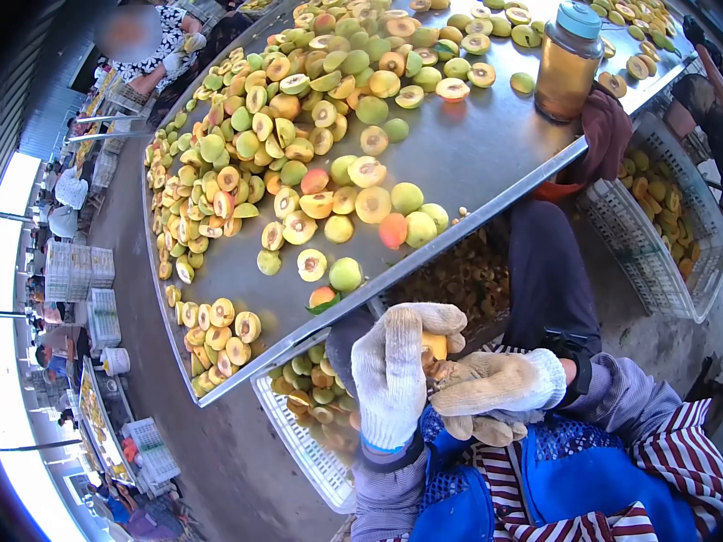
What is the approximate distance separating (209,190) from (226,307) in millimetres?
271

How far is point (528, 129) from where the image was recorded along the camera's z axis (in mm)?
393

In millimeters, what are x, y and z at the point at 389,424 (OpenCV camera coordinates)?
(20, 121, 195)

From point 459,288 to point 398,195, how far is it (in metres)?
0.37

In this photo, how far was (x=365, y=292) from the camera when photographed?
1.419ft

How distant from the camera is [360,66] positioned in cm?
43.5

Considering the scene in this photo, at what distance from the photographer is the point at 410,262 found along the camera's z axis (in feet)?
1.35

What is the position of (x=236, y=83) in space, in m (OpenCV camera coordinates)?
(-0.284, -0.408, 0.461)

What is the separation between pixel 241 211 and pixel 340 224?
9.62 inches

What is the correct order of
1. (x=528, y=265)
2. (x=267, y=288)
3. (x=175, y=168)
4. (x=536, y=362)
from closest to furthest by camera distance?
1. (x=536, y=362)
2. (x=528, y=265)
3. (x=267, y=288)
4. (x=175, y=168)

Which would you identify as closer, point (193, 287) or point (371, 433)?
point (371, 433)

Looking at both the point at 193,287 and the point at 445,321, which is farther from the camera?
the point at 193,287

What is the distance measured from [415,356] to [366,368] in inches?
1.50

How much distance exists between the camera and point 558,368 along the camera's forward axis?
182 mm

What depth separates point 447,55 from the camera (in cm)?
44.2

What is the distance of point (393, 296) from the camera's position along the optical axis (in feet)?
2.41

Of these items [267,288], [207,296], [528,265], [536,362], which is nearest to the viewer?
[536,362]

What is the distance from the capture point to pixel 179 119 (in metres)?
0.81

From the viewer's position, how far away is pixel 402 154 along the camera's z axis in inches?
18.80

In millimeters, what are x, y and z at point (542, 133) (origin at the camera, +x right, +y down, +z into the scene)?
(333, -259, 387)

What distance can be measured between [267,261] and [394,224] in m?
0.28

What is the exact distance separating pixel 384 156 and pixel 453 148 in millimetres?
133

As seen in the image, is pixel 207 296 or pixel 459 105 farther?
pixel 207 296
